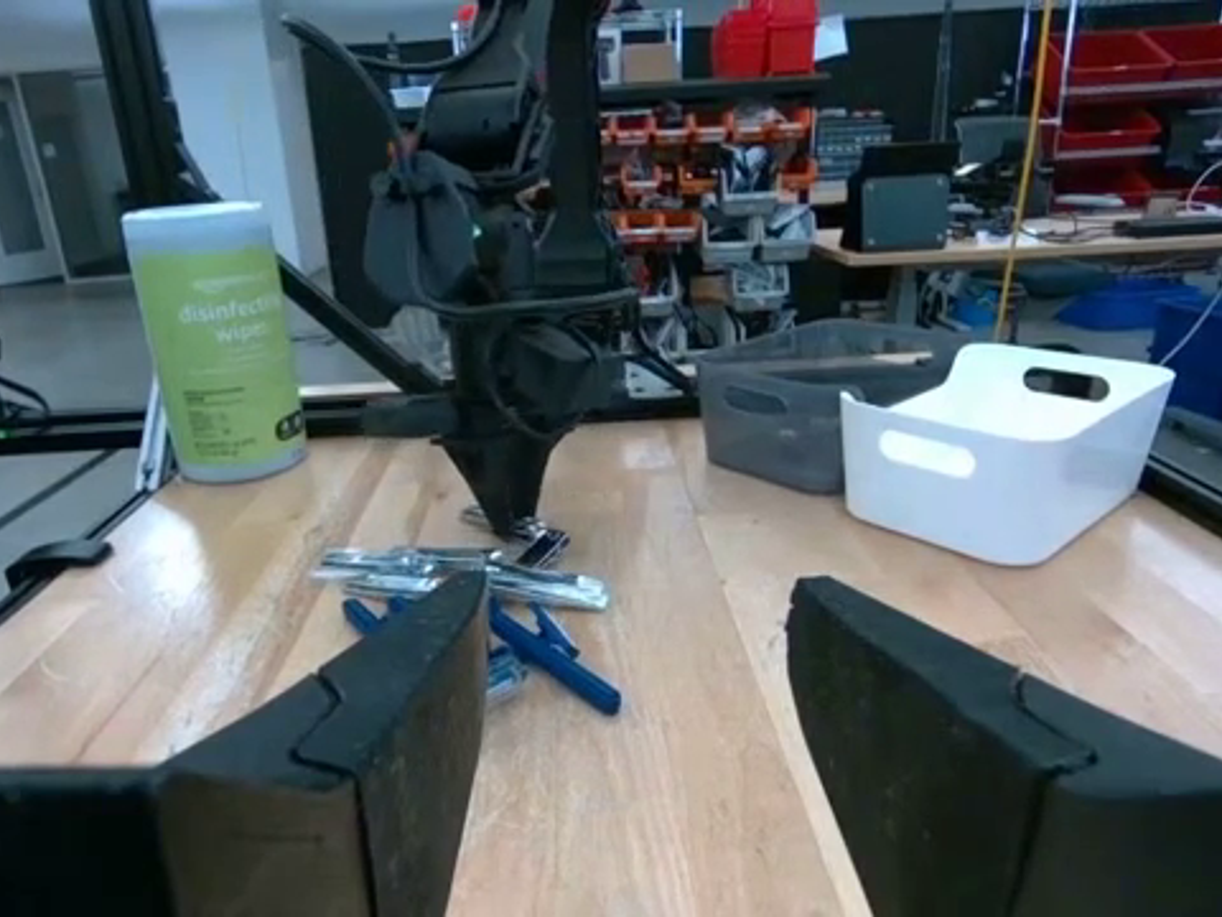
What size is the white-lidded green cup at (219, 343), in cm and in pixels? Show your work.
Physical span ~ 20.9 cm
Edges: (190, 205), (249, 477)
Span in the image = sqrt((249 - 190)**2 + (477 - 205)**2) = 278 px
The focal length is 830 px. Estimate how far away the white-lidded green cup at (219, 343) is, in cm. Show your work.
Distance from the camera = focal length * physical span / span in the image = 830 * 20.9 / 278 = 62.4 cm
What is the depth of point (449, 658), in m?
0.083
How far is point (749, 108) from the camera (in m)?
2.093
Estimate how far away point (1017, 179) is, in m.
2.521
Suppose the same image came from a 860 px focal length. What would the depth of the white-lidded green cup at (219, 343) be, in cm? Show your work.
Distance from the camera = focal length * physical span / span in the image = 860 * 20.9 / 278 = 64.7 cm
